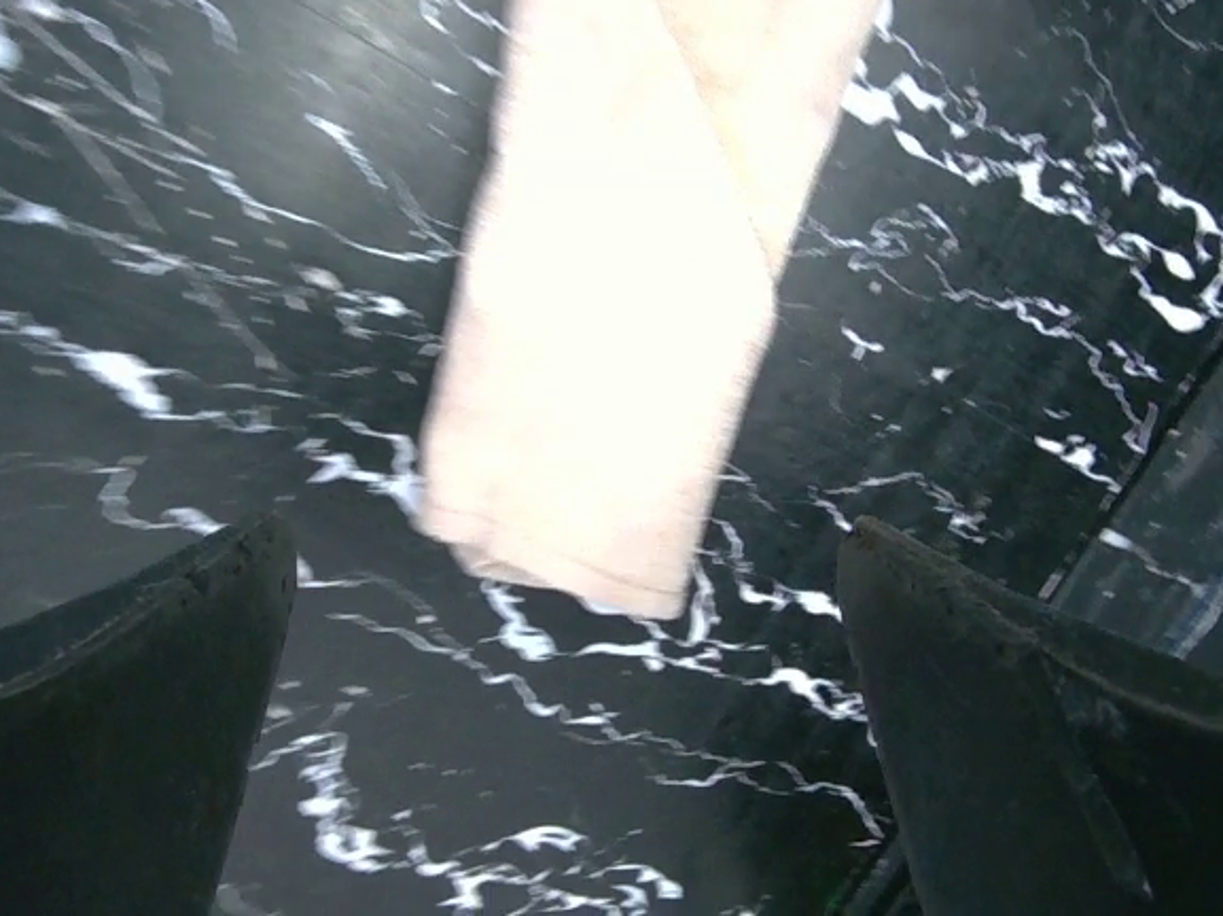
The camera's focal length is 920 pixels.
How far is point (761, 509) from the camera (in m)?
0.337
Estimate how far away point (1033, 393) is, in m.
0.343
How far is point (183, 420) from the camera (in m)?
0.293
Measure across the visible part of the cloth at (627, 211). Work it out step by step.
Actual span ≈ 9.4 cm
Edge pixels: (489, 165), (781, 264)
Span in pixels = √((781 - 489)² + (264 - 165)²) = 308 px
